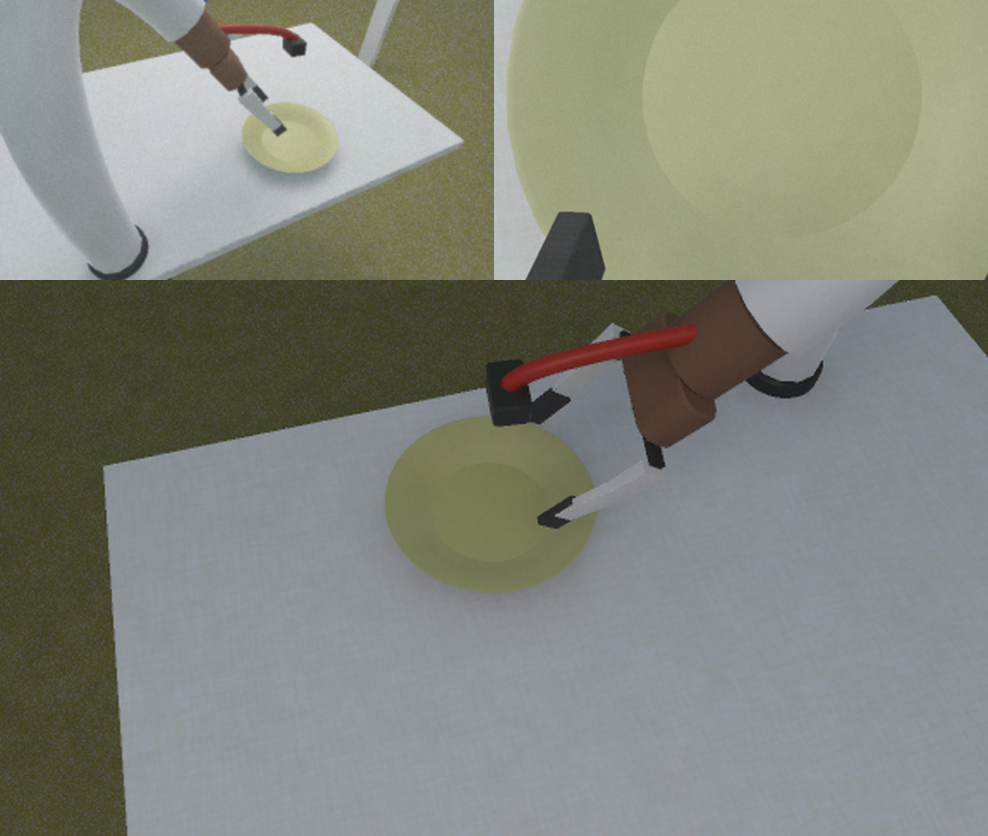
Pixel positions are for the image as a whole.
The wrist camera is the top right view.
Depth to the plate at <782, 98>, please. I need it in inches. 7.7 in
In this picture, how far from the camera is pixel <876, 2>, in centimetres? 19.6 cm
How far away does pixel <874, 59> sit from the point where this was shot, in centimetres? 19.8 cm
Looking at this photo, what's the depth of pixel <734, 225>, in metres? 0.199 m
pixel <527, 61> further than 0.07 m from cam yes
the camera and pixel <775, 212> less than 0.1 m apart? no
